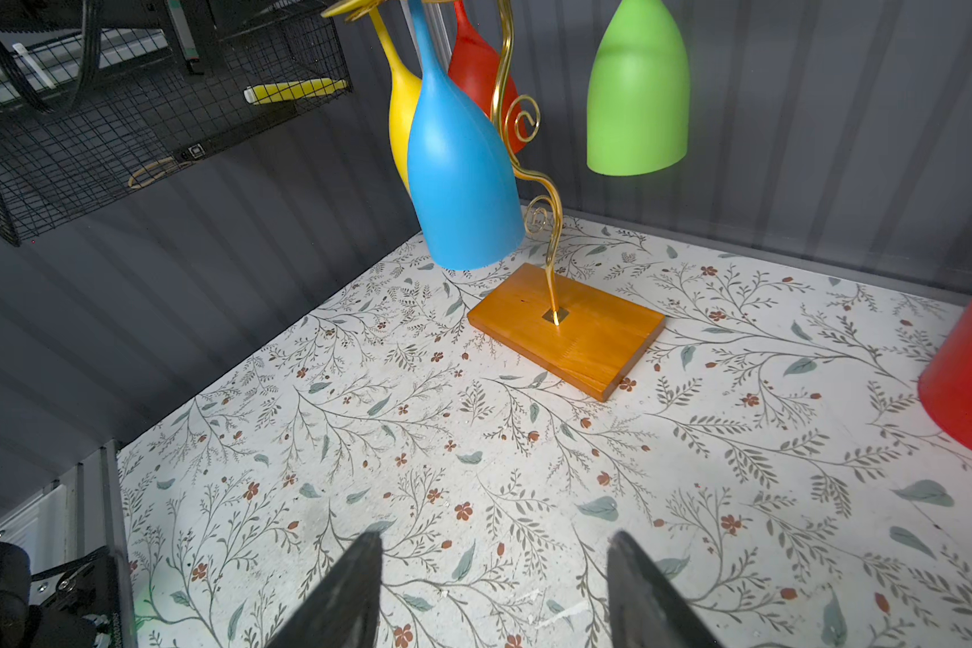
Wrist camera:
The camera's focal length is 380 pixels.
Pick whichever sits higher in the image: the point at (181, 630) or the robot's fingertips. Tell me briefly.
In the image, the robot's fingertips appear higher than the point at (181, 630).
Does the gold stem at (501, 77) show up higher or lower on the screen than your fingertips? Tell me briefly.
In the frame, the gold stem at (501, 77) appears higher than the fingertips.
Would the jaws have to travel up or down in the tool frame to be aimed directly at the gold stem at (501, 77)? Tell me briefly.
Move up.
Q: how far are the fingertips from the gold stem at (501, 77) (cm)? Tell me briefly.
Roughly 31.1 centimetres.
